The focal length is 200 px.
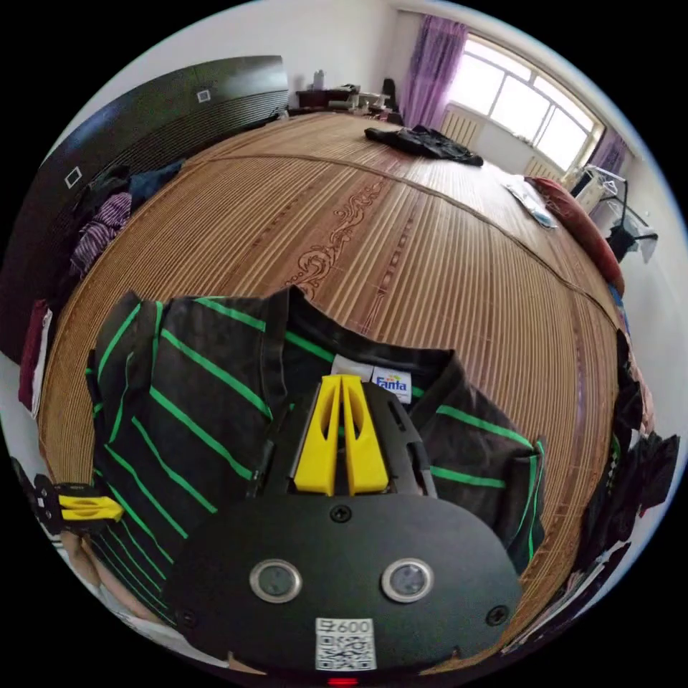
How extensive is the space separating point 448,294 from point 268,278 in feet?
0.819

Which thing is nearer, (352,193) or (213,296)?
(213,296)

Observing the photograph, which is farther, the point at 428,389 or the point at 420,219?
the point at 420,219

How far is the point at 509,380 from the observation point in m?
0.219

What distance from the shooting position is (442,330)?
0.772 feet

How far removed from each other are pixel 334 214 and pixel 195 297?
25.6 centimetres

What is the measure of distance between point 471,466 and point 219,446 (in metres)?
0.280

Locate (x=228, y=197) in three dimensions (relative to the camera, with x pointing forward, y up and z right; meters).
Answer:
(0.319, 0.325, -0.237)

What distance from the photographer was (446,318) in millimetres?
241

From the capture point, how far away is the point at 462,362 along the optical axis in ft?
0.731

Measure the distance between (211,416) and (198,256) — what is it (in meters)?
0.255

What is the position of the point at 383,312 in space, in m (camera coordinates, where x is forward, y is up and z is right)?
(0.239, 0.045, 0.053)

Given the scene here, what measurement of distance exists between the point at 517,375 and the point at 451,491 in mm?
183

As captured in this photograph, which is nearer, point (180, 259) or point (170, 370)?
point (170, 370)

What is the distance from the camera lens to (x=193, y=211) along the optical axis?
12.08 inches

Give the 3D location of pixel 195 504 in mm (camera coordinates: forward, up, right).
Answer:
(149, -172, -162)

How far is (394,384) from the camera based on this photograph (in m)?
0.209

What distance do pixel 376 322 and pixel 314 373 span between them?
0.306 feet

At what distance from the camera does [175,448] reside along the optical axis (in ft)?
0.553

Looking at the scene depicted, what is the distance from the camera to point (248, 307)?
225mm

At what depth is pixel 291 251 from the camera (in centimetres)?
26.6
